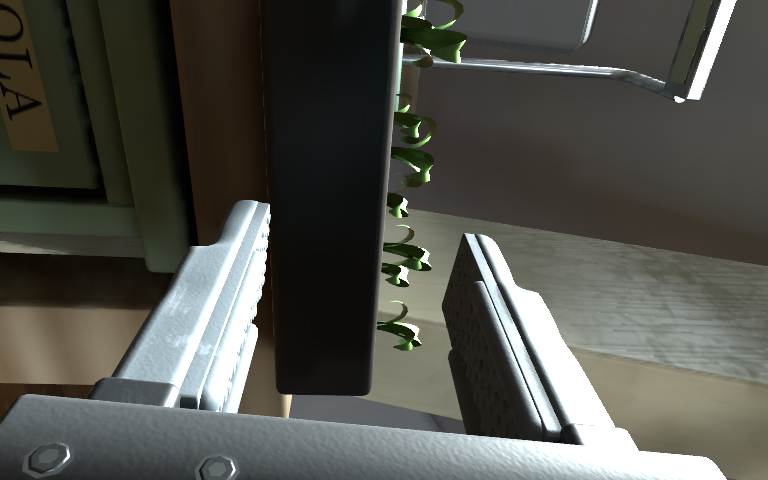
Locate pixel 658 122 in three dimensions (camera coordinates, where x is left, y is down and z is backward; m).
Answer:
(-0.494, -0.211, -0.895)

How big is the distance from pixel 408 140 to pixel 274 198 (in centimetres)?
9.4

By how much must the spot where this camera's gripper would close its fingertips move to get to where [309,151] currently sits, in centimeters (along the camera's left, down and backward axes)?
(1.6, -3.3, -0.2)

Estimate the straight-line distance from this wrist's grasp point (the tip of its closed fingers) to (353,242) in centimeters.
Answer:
1.9

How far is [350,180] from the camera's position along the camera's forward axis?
0.527ft

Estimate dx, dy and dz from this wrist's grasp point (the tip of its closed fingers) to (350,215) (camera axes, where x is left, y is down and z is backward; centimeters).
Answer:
(0.4, -1.4, -1.3)

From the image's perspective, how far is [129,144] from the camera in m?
0.210

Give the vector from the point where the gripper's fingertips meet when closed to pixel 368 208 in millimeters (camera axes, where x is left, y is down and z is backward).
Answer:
(-2, -16, -13)

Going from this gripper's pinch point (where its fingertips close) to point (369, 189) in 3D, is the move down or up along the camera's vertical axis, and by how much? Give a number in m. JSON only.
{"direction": "up", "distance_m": 0.022}

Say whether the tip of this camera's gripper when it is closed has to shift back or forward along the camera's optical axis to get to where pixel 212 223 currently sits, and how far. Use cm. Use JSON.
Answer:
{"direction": "forward", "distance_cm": 4.8}

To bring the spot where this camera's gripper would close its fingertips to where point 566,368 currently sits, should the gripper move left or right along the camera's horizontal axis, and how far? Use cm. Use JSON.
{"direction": "right", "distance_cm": 4.4}

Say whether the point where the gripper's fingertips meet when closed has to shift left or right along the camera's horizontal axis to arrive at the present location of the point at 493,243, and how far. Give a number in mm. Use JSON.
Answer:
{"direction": "right", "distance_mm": 39}

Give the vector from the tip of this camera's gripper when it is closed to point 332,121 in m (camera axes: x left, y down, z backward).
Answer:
(0.009, -0.042, 0.002)

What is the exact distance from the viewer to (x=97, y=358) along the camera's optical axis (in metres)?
0.250

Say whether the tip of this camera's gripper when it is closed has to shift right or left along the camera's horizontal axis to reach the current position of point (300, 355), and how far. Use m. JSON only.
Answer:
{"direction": "left", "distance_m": 0.026}

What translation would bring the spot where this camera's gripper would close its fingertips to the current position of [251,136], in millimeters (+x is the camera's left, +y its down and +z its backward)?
(42, -44, -31)

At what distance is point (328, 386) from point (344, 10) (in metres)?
0.140

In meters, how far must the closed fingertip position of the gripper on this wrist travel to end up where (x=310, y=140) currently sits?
0.040

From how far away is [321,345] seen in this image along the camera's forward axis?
19.3 centimetres
